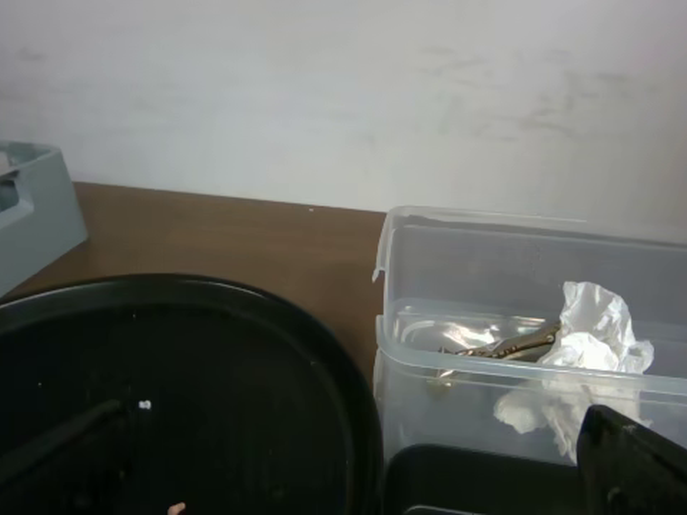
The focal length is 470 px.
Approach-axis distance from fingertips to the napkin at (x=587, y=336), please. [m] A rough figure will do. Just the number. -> 0.17
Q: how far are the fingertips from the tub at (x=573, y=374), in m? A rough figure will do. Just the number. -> 0.17
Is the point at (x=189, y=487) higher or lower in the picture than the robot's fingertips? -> lower
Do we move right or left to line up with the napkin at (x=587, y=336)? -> right
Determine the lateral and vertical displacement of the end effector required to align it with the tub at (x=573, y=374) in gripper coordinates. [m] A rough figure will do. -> right by 0.11, down by 0.07
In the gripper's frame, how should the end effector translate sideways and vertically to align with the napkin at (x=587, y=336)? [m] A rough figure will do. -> right by 0.15, down by 0.09
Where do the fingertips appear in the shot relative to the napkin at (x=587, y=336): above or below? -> below
